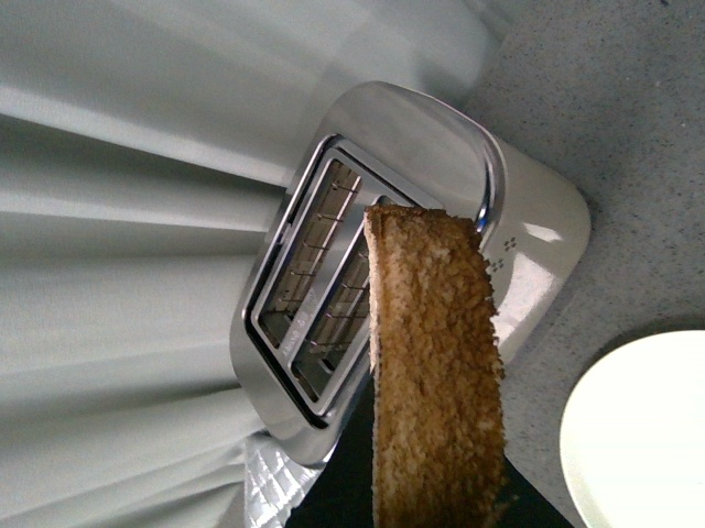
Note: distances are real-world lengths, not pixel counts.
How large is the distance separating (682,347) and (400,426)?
31.5 cm

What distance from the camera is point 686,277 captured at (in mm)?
304

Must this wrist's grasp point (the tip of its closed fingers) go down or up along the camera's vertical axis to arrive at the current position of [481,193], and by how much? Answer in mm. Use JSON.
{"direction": "up", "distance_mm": 60}

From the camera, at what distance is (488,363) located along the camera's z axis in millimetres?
65

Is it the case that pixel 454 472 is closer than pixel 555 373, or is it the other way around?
pixel 454 472

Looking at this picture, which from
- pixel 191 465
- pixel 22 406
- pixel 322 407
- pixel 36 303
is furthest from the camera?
pixel 191 465

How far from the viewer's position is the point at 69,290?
32.0 cm

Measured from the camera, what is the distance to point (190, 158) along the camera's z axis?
332 millimetres

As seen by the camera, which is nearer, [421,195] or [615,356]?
[421,195]

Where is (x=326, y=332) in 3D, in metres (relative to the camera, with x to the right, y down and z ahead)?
(-0.018, 0.042, 0.291)

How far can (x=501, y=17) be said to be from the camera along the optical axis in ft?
1.403

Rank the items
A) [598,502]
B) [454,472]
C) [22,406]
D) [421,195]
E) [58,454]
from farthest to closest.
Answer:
[58,454], [22,406], [598,502], [421,195], [454,472]

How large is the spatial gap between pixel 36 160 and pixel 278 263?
17.1 cm

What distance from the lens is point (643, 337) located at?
0.320 metres

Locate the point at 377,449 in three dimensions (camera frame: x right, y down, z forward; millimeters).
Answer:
(3, 25, 61)

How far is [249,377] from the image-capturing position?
1.117 feet

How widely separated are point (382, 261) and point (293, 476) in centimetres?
54.2

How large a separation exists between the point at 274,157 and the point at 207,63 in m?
0.088

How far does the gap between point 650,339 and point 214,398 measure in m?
0.438

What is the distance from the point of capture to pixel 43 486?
16.37 inches

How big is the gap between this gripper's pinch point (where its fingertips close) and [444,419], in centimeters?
3.9

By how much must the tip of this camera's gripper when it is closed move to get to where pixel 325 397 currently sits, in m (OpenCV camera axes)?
(-0.026, 0.061, 0.183)

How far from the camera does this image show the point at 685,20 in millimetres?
313

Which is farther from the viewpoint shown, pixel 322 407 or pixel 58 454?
pixel 58 454

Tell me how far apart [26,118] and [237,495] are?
0.629m

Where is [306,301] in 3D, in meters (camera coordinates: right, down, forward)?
(-0.031, 0.022, 0.298)

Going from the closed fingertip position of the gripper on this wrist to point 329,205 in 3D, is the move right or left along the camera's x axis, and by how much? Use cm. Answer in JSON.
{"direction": "left", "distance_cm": 2.4}
